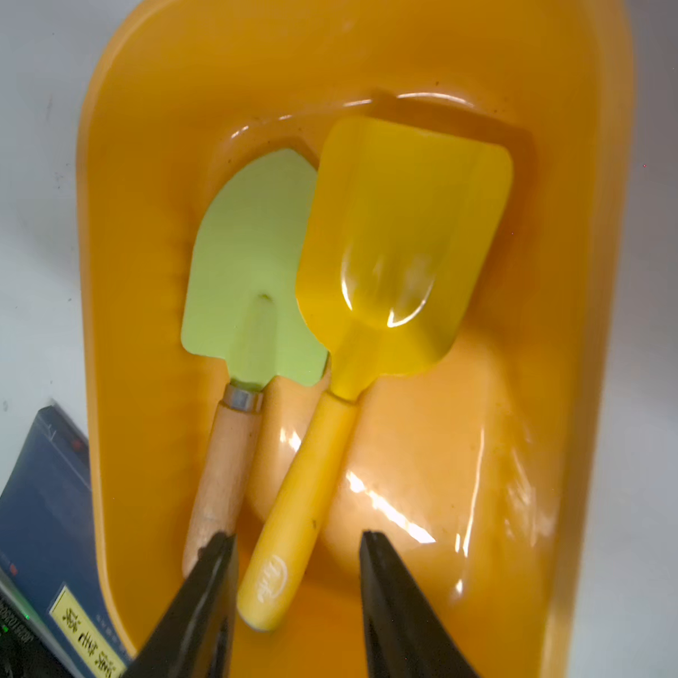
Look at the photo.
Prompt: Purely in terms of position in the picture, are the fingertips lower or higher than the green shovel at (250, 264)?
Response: lower

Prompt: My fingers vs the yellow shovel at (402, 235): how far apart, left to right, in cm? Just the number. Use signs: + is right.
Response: 4

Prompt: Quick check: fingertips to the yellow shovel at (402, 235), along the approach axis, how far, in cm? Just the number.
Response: 8

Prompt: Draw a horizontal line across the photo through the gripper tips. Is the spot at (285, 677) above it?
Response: no

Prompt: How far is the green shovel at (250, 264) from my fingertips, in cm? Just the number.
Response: 12

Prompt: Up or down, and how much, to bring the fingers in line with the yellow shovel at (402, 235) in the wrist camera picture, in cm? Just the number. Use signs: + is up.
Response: 6

